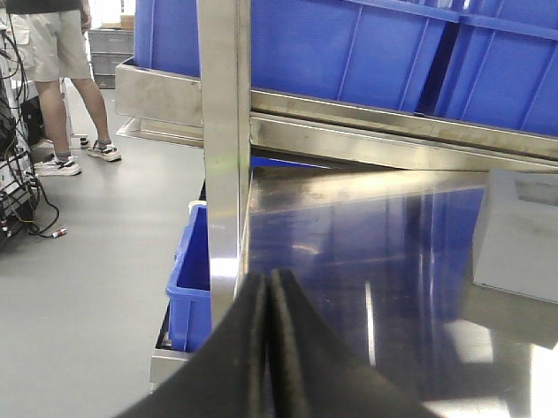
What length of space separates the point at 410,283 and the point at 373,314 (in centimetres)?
6.1

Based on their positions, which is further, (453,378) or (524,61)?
(524,61)

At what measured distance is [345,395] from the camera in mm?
68

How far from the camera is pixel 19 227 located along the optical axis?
181.2 centimetres

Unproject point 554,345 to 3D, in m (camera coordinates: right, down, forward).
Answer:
(0.205, 0.101, 0.337)

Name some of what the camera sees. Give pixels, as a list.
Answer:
- person [57, 79]

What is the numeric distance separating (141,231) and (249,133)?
1.450 meters

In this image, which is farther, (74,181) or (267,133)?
(74,181)

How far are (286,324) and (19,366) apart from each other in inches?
57.60

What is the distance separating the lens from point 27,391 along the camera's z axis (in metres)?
1.193

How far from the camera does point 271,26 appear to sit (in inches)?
24.98

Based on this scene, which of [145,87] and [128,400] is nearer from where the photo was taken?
[145,87]

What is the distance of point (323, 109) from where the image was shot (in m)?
0.644

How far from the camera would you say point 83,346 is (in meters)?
1.343

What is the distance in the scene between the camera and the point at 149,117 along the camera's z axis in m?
0.632

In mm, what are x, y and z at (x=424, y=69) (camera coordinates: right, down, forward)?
(225, -217, 678)

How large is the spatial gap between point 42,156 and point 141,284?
4.194 feet

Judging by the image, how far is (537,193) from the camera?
1.352 feet
